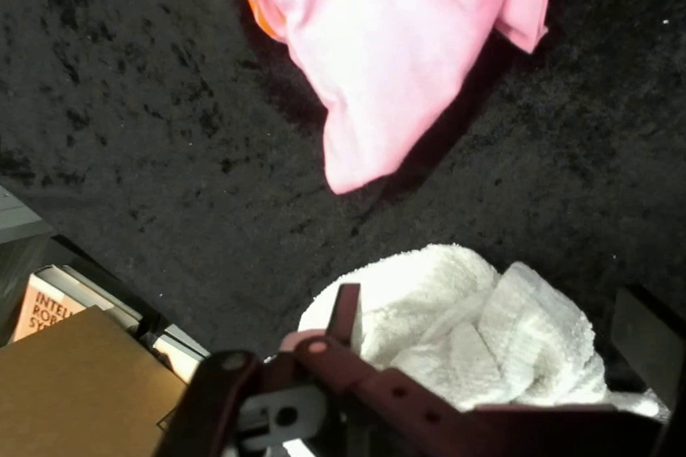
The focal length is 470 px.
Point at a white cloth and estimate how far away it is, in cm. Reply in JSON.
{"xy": [483, 332], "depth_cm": 17.2}
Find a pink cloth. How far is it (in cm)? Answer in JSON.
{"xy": [382, 52], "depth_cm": 18.2}
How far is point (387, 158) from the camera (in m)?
0.190
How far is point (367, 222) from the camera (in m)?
0.249
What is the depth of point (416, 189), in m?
0.238
